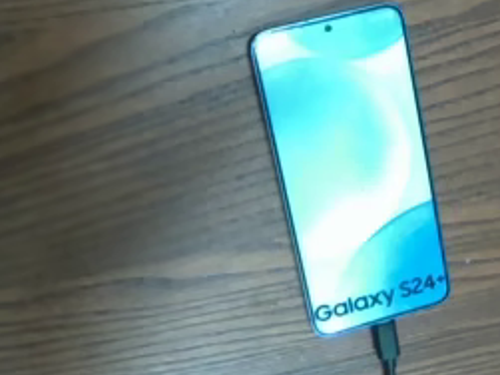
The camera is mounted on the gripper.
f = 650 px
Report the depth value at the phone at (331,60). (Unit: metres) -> Somewhere near 0.306m.
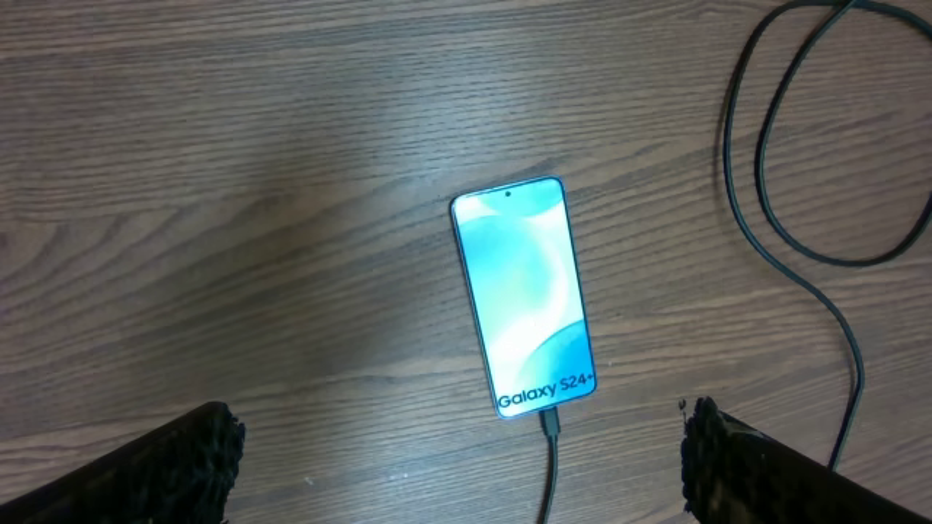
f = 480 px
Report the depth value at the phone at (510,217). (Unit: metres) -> Somewhere near 0.306m.
